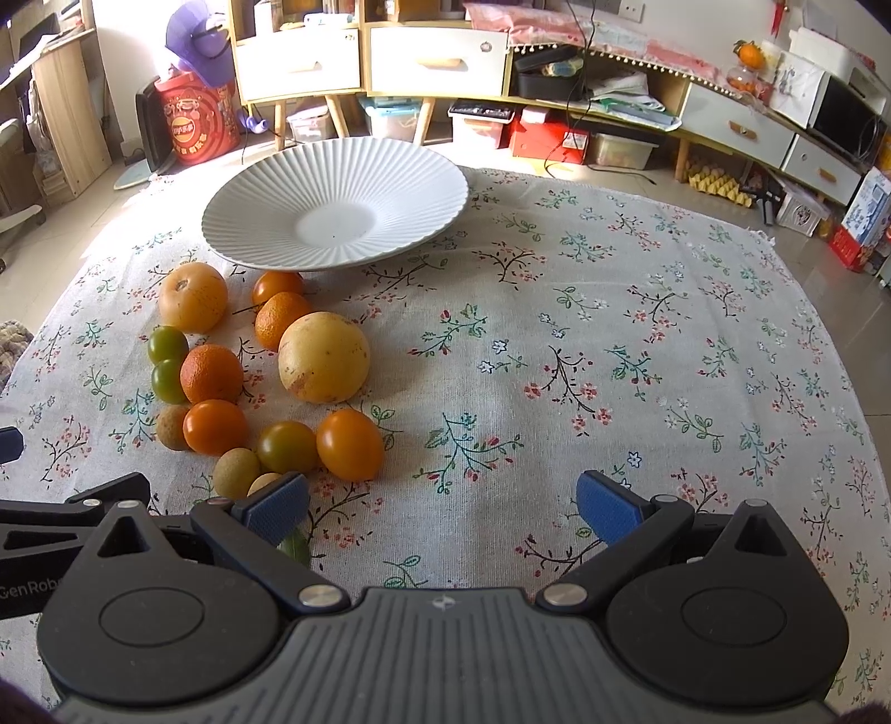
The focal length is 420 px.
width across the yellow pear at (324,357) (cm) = 4.9
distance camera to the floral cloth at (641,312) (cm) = 27.5
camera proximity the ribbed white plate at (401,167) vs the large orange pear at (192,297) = large orange pear
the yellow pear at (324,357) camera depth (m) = 0.200
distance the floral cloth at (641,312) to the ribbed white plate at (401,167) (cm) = 23.4
